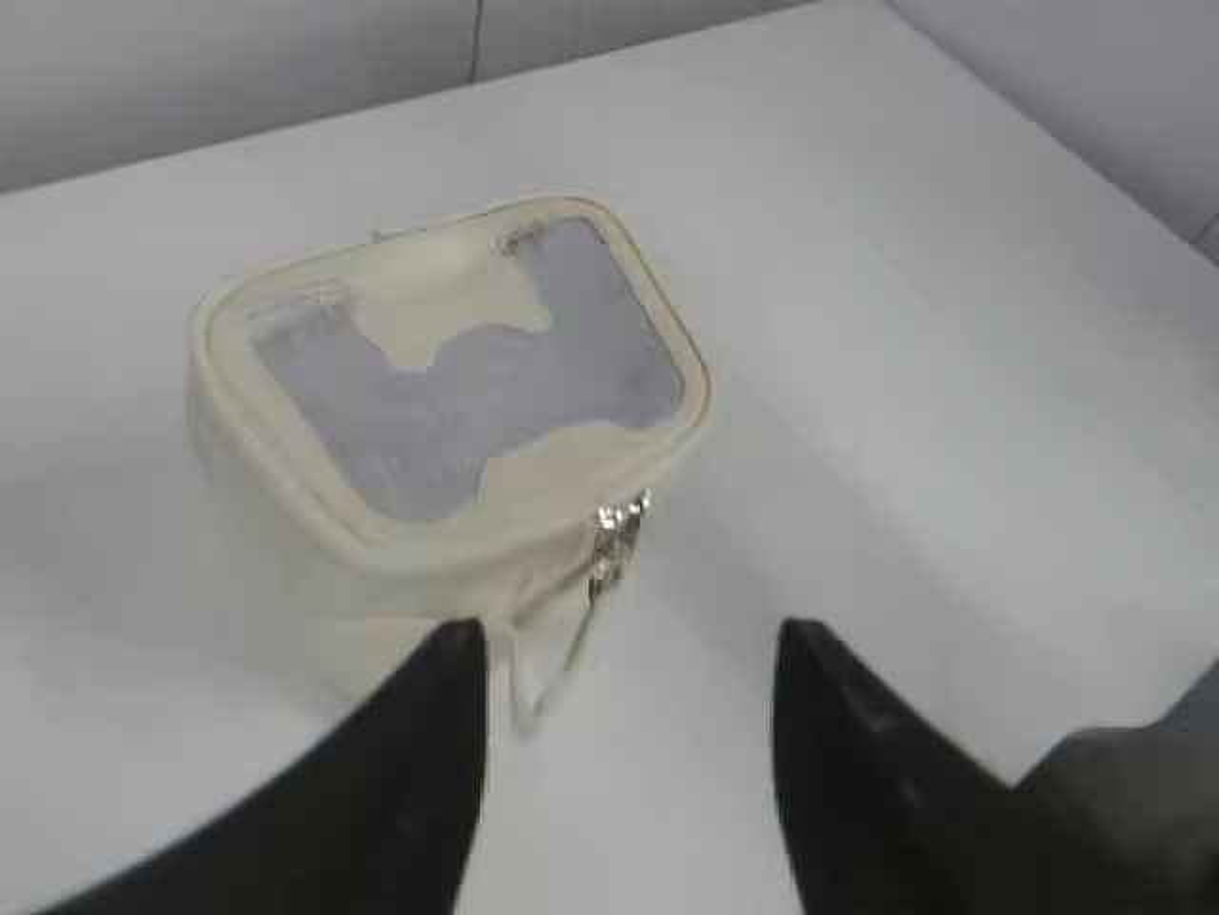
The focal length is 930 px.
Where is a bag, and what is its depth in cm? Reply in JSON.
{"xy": [446, 414], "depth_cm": 32.8}
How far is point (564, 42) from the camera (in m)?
0.77
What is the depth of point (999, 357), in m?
0.62
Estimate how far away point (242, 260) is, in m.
0.52
